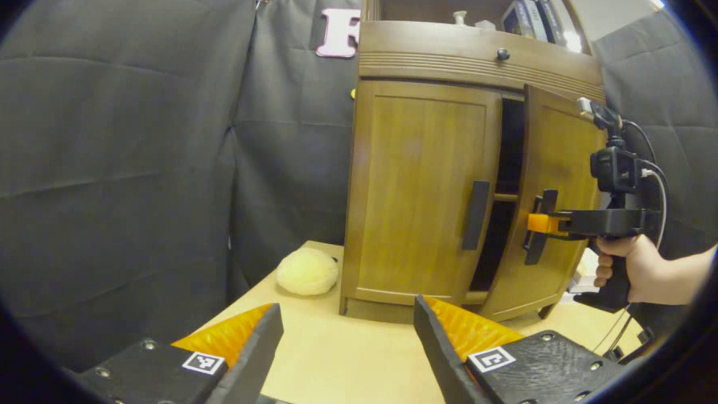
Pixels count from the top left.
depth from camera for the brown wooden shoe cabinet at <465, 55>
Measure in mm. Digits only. 418
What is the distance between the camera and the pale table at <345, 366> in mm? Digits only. 498
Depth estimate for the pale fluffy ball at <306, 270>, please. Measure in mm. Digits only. 717
